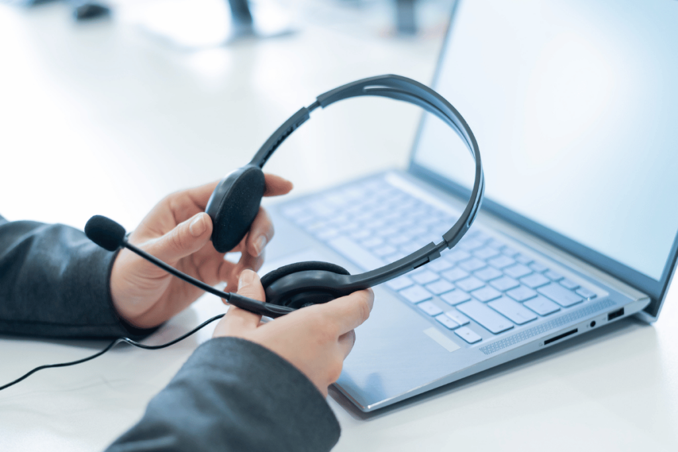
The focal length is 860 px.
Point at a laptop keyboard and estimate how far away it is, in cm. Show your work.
Pixel: (445, 278)
Opposite edges: (288, 204), (562, 310)
Size in the image = √((562 − 288)² + (310 − 204)²) = 294 px
Physical size ≈ 22.7 cm
Distance from the camera = focal length × physical size / size in the image = 860 × 22.7 / 294 = 66.4 cm
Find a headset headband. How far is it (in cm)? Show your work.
Pixel: (426, 104)
Opposite edges: (347, 83), (453, 246)
Size in the image = √((453 − 347)² + (246 − 83)²) = 194 px
Physical size ≈ 13.5 cm
Distance from the camera = focal length × physical size / size in the image = 860 × 13.5 / 194 = 59.8 cm
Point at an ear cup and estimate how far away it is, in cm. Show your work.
Pixel: (300, 269)
Opposite edges: (261, 276), (345, 269)
Size in the image = √((345 − 261)² + (276 − 269)²) = 84 px
Physical size ≈ 5.2 cm
Distance from the camera = focal length × physical size / size in the image = 860 × 5.2 / 84 = 53.2 cm
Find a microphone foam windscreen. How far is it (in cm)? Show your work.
Pixel: (104, 232)
Opposite edges: (87, 222), (122, 243)
Size in the image = √((122 − 87)² + (243 − 222)²) = 41 px
Physical size ≈ 2.4 cm
Distance from the camera = focal length × physical size / size in the image = 860 × 2.4 / 41 = 50.3 cm
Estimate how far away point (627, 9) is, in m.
0.636
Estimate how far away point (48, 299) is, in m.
0.618
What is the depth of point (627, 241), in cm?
62.2
